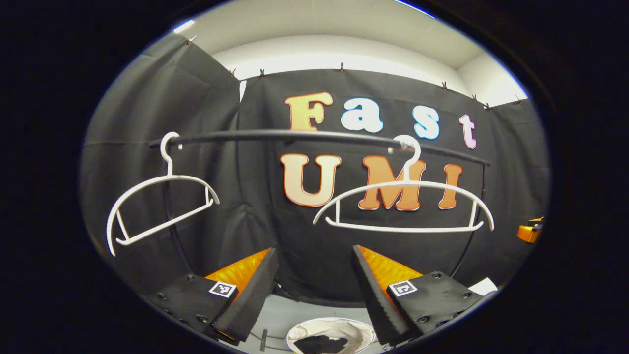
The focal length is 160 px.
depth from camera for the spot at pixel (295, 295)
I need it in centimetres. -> It's 95 cm away.
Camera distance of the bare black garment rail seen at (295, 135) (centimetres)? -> Approximately 22 cm.
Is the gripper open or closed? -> The gripper is open.
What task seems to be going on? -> Handling clothes hangers on a rail
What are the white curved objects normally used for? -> Hanging up clothes
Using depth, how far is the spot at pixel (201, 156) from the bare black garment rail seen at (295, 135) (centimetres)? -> Roughly 67 cm.
